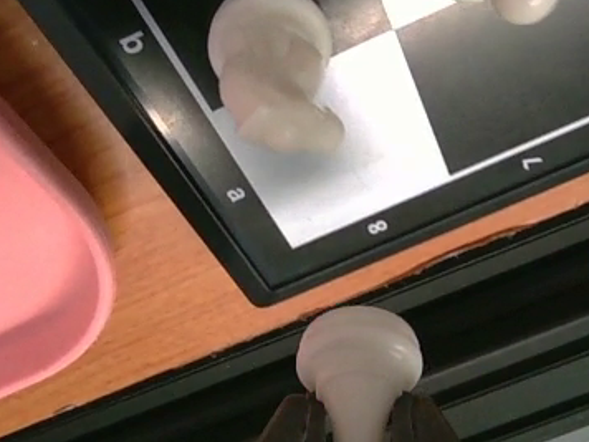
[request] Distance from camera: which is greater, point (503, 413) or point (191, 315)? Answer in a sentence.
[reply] That's point (503, 413).
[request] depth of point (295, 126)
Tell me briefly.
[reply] Estimated at 2.9 inches.
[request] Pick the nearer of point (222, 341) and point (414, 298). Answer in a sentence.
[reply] I'd say point (222, 341).
